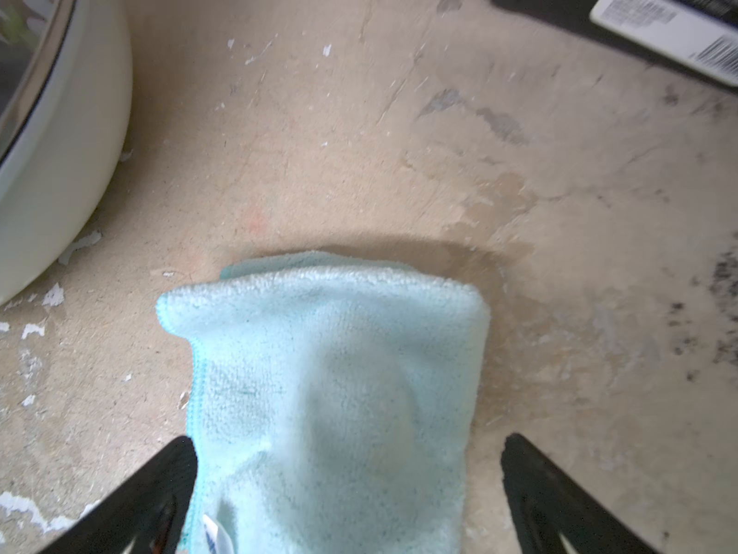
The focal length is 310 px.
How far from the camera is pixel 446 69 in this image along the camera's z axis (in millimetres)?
202

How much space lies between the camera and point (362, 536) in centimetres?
11.9

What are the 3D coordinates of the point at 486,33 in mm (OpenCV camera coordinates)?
(75, -146, 206)

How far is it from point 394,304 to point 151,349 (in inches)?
5.84

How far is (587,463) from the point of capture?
15.6 cm

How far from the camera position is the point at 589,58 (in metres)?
0.199

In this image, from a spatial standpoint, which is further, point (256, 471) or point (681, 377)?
point (681, 377)

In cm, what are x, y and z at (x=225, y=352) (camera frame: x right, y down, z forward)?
(-7.3, 3.5, 15.1)

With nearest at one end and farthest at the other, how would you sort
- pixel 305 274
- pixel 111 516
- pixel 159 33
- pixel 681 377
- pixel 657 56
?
pixel 111 516, pixel 305 274, pixel 681 377, pixel 657 56, pixel 159 33

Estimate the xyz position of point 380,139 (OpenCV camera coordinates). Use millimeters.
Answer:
(6, -80, 194)

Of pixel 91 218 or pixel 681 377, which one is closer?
pixel 681 377

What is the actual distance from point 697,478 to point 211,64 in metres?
0.352

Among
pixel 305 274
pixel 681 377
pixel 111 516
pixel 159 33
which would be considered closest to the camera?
pixel 111 516

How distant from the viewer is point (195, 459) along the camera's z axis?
8.8 centimetres

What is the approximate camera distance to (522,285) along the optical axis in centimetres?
17.4

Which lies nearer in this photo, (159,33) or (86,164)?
(86,164)

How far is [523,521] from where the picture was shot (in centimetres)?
8.5

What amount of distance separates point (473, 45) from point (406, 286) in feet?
0.552

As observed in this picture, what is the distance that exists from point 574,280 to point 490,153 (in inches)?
3.18

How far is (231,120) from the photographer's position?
0.663 ft

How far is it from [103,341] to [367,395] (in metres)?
0.168

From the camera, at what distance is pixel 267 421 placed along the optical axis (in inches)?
5.90

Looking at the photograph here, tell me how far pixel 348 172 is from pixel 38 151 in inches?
5.54
